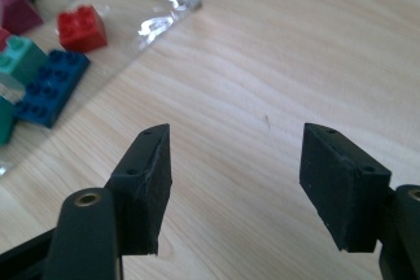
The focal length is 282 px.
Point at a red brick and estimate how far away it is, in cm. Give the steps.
Location: (81, 30)
Edges: (73, 9), (87, 50)
Apparent size = sqrt((87 - 73)^2 + (50 - 9)^2) = 43 px
Real size: about 3.5 cm
Distance from the camera = focal length * real size / apparent size = 282 * 3.5 / 43 = 23.0 cm
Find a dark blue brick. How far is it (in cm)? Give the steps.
Location: (50, 88)
Edges: (30, 121), (73, 51)
Apparent size = sqrt((73 - 30)^2 + (121 - 51)^2) = 82 px
Real size: about 6.3 cm
Distance from the camera = focal length * real size / apparent size = 282 * 6.3 / 82 = 21.7 cm
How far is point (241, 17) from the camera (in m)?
0.23
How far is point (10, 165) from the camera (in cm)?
19.9
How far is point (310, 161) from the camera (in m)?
0.10
